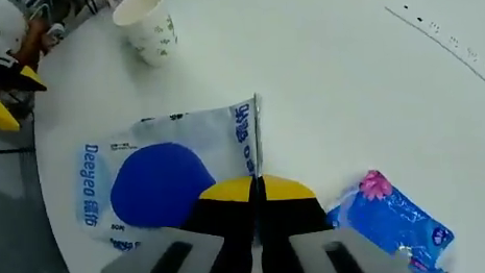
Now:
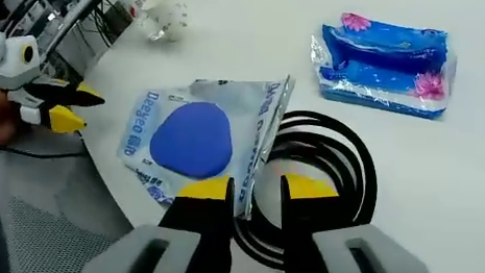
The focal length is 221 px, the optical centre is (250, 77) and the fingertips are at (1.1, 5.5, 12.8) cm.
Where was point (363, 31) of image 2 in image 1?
[376, 203]
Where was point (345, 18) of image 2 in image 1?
[369, 178]
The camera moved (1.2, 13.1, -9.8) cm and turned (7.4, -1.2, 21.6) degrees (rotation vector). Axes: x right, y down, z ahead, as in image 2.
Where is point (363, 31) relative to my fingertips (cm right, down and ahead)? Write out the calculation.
Match in image 1: (376, 203)
Lens distortion: too large to triangulate
Depth by eye ≈ 21.5 cm
Right of the camera ≈ 12.3 cm
Down from the camera ≈ -5.0 cm
Offset = (right, down, depth) − fingertips = (12.3, -5.0, 21.5) − (1.1, 5.5, 12.8) = (11.2, -10.5, 8.7) cm
If I closed now, would that point be between the fingertips? no
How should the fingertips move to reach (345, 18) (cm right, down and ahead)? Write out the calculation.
Match in image 1: (369, 178)
Lens distortion: too large to triangulate
Depth by eye ≈ 23.0 cm
Right of the camera ≈ 10.9 cm
Down from the camera ≈ -6.9 cm
Offset = (right, down, depth) − fingertips = (10.9, -6.9, 23.0) − (1.1, 5.5, 12.8) = (9.8, -12.4, 10.2) cm
If I closed now, would that point be between the fingertips? no
